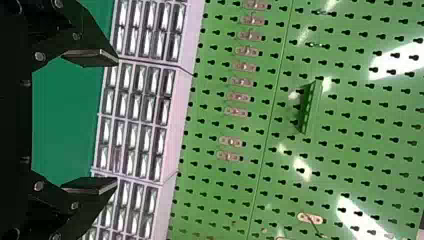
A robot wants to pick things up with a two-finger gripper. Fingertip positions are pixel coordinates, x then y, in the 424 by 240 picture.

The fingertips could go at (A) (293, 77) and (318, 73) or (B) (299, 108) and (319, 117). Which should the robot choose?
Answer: B

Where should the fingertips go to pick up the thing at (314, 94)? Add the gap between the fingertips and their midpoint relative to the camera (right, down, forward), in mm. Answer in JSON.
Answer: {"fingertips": [[298, 110], [322, 107]], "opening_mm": 70, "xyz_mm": [291, -38, 643]}

